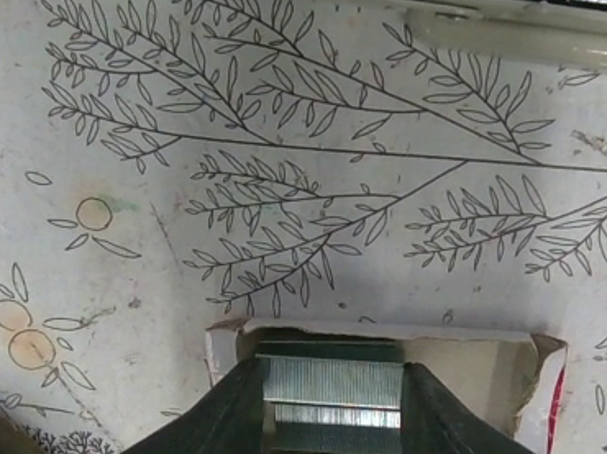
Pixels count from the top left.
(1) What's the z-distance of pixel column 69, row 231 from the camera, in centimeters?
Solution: 15.4
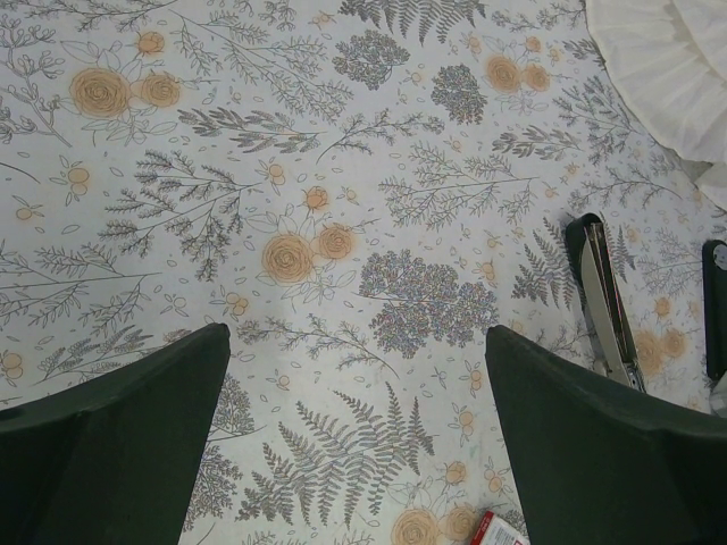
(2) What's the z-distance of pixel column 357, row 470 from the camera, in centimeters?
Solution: 33.6
